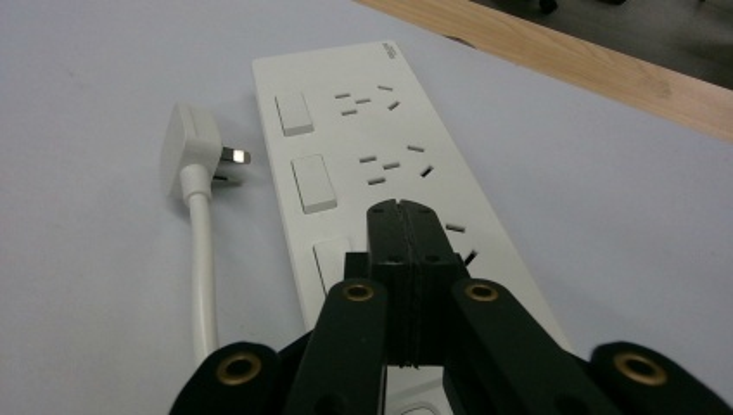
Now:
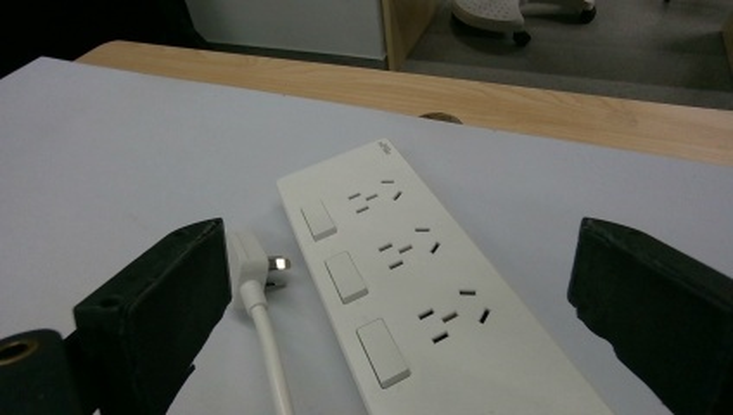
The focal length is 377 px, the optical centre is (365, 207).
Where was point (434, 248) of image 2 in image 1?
[426, 171]
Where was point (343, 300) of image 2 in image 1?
[304, 208]
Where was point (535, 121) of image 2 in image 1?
[560, 70]
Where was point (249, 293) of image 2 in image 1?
[191, 178]
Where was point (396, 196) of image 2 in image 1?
[393, 106]
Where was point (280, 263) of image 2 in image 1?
[239, 156]
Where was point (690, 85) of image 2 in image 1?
hidden
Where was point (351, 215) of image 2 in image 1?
[335, 116]
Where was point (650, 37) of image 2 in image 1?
[675, 34]
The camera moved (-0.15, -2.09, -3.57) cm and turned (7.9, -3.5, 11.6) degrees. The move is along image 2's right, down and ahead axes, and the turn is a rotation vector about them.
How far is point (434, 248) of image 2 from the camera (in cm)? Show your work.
In image 1: (426, 171)
Lens distortion: small
Without the rotation = (426, 171) rotated by (-7.9, 3.5, -11.6) degrees = (446, 209)
Shift in y = 209 - 248 = -39 px
Pixels from centre = 209 - 207 = 2 px
Depth = (focal length * move down - pixels from centre * move ahead) / shift = (377 * (-2.09) - 2 * (-3.57)) / (-39) = (-787.93 - (-7.14)) / (-39) = -780.79 / (-39) = 20.0 cm
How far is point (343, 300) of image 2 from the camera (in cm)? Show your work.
In image 1: (304, 208)
Lens distortion: small
Without the rotation = (304, 208) rotated by (-7.9, 3.5, -11.6) degrees = (333, 270)
Shift in y = 270 - 300 = -30 px
Pixels from centre = 270 - 207 = 63 px
Depth = (focal length * move down - pixels from centre * move ahead) / shift = (377 * (-2.09) - 63 * (-3.57)) / (-30) = (-787.93 - (-224.91)) / (-30) = -563.02 / (-30) = 18.8 cm
